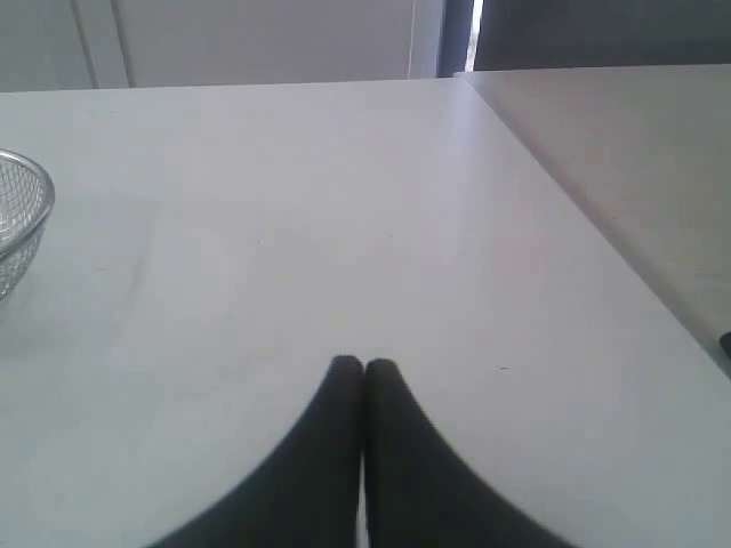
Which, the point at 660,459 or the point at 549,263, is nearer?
the point at 660,459

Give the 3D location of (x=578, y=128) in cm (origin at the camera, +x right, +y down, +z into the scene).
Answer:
(23.4, -13.2, 61.9)

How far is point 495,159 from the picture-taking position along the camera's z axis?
0.545m

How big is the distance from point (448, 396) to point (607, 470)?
8.5 cm

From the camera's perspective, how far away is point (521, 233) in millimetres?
441

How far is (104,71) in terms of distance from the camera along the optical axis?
3.052 ft

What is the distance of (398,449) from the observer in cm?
7.7

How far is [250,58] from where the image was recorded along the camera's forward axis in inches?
36.77

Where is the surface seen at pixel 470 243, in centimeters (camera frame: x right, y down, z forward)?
(8.1, -0.4, 43.1)

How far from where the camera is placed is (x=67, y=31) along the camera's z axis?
887 millimetres

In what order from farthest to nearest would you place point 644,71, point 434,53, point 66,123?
1. point 434,53
2. point 644,71
3. point 66,123

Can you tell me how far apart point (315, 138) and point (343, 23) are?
41.9 cm

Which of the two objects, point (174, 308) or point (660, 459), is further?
point (174, 308)

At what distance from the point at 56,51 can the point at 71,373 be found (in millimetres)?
758

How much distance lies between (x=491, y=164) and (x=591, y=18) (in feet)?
1.862

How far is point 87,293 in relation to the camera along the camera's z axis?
390 mm

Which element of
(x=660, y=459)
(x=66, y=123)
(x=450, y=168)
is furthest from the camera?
(x=66, y=123)

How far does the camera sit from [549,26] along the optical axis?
0.947m

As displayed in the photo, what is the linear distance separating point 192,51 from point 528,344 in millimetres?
786

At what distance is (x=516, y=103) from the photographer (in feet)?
2.215

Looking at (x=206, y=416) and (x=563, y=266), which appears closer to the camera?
(x=206, y=416)

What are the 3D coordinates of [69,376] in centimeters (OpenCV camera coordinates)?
(-17.2, 7.4, 33.2)

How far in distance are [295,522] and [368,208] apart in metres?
0.417
